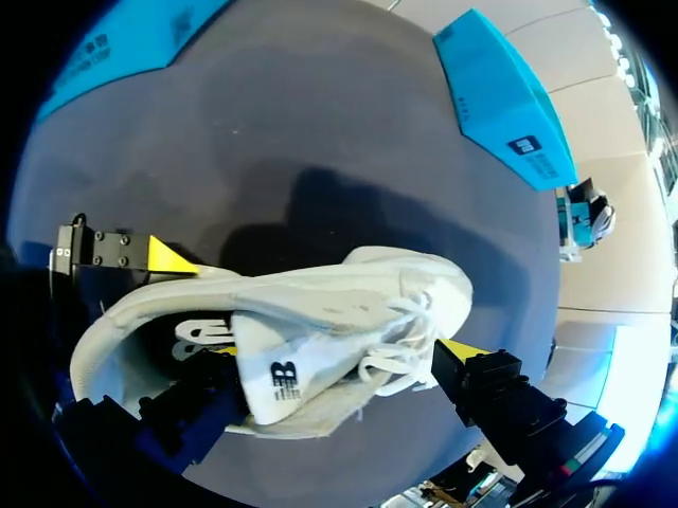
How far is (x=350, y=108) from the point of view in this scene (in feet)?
0.64

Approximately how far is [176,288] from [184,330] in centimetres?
4.1

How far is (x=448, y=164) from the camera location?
0.26 metres

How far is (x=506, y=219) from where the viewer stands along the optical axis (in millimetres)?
329

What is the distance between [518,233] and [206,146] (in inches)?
19.68

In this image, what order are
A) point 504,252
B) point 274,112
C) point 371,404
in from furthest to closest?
point 504,252 → point 371,404 → point 274,112

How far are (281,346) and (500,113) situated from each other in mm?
354

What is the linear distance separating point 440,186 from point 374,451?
1.137ft

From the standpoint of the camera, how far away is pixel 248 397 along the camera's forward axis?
68mm

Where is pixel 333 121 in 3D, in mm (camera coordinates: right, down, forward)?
(-21, -136, 187)

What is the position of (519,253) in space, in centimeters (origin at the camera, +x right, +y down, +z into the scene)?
(32.8, -1.3, 35.4)

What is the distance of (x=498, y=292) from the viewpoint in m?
0.31

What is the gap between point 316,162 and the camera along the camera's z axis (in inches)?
7.10

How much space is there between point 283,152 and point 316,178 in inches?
1.46

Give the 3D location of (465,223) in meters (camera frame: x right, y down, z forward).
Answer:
(0.148, -0.048, 0.267)

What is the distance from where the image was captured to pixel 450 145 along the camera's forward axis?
0.26m

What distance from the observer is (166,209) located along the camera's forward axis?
12.5cm

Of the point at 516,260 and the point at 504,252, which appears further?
the point at 516,260

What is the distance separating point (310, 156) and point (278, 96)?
0.07 m

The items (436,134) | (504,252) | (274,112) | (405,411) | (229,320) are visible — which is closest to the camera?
(229,320)

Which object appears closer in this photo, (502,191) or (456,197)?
(456,197)

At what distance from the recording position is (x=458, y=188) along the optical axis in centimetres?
26.3
